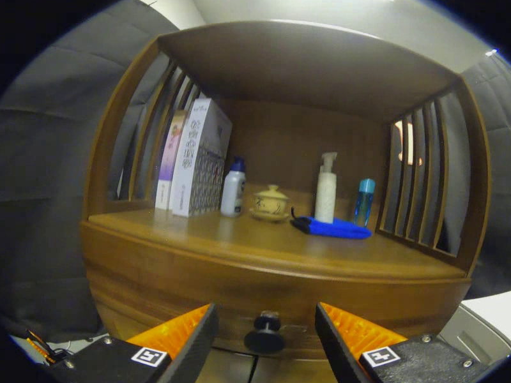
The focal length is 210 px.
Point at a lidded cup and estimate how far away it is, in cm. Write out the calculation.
Location: (270, 202)
Endpoints: (252, 202), (287, 204)
Apparent span = sqrt((287 - 252)^2 + (204 - 202)^2) = 35 px
True span ≈ 7.2 cm
Depth = focal length * true span / apparent span = 210 * 7.2 / 35 = 43.2 cm
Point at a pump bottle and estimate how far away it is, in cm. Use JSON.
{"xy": [325, 189], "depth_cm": 43.8}
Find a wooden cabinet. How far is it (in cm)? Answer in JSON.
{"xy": [273, 263], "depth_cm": 19.5}
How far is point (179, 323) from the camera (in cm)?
10.9
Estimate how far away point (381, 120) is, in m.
0.461
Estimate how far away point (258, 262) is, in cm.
19.4
